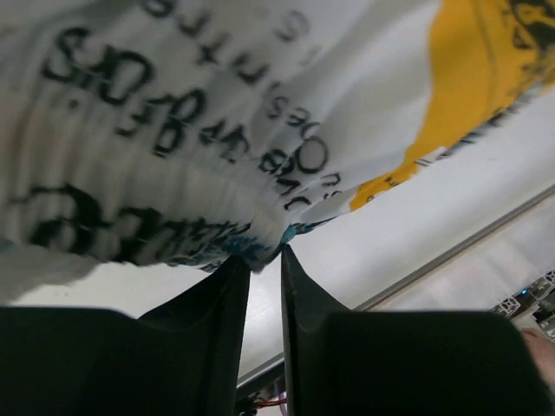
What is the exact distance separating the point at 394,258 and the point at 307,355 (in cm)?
27.1

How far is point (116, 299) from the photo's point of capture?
172mm

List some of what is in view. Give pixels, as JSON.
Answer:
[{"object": "shorts", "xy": [217, 113]}]

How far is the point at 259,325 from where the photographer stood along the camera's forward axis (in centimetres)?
27.2

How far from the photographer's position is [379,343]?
0.105ft

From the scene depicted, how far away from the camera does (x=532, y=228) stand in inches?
16.07

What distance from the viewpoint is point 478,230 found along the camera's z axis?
0.350 meters

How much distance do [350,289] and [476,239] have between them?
155mm

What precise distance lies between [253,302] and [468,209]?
0.205 m

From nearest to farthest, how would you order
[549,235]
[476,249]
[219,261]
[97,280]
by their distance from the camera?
[219,261], [97,280], [476,249], [549,235]

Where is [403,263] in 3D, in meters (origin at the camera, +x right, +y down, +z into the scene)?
(0.118, 0.048, 0.317)

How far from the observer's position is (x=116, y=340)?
0.034m

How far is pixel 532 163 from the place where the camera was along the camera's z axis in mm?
290

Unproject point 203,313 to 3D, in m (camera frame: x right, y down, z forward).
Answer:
(-0.016, 0.022, 0.074)

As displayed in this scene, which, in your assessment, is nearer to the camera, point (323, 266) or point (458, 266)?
point (323, 266)

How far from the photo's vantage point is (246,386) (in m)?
0.357

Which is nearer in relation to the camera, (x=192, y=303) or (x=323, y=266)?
(x=192, y=303)

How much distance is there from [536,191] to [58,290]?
41.7 cm
